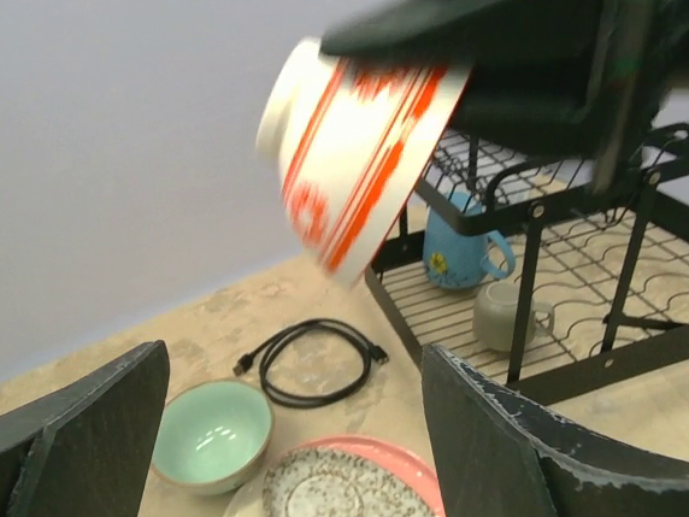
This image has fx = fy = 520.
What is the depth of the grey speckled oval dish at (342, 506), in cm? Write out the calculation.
Actual size ≈ 13.8 cm
Edge pixels: (263, 501), (423, 501)
Size in the image = 423 − 263 = 160 px
Depth = focal length × actual size ÷ size in the image = 520 × 13.8 ÷ 160 = 44.9 cm
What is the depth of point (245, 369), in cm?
61.7
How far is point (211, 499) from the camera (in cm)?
48.6
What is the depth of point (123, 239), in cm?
69.0
